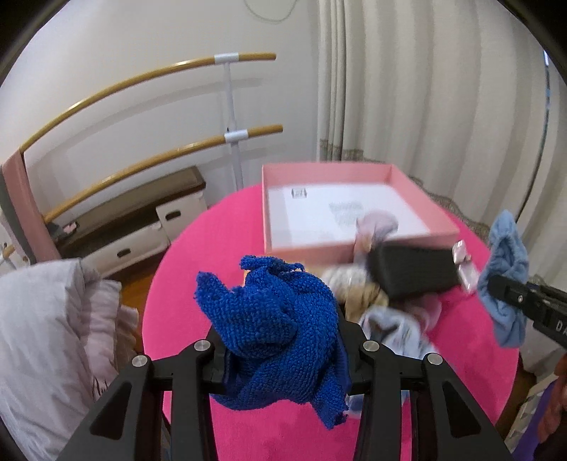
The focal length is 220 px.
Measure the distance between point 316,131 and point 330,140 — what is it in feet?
1.081

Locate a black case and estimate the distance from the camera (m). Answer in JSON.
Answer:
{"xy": [414, 273], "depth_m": 0.191}

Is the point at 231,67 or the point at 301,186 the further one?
the point at 231,67

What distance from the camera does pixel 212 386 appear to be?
6.2cm

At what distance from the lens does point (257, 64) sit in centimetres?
105.3

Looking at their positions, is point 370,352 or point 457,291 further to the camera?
point 457,291

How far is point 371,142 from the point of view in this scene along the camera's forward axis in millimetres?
1122

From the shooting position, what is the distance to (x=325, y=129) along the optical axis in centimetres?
141.8

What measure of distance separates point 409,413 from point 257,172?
1660mm

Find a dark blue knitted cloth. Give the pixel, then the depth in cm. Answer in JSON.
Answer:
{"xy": [279, 329], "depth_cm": 7.4}

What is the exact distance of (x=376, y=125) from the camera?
104.7 cm

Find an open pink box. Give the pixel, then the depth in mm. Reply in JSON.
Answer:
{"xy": [354, 205], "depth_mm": 380}

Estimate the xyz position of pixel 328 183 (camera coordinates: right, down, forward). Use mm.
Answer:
(87, -126, 426)

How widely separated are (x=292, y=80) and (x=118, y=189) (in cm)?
137.3

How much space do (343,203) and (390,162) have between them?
3.264 ft

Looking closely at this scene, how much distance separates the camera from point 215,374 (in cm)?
6.5

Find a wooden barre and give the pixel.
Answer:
(141, 79)

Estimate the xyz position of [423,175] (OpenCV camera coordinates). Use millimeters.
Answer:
(736, -378, 970)

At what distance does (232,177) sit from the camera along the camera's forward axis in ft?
4.887

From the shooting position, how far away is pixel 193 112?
1.073 meters

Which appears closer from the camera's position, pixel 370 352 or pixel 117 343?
pixel 370 352

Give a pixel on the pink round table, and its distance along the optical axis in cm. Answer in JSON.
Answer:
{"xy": [184, 283], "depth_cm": 26.6}
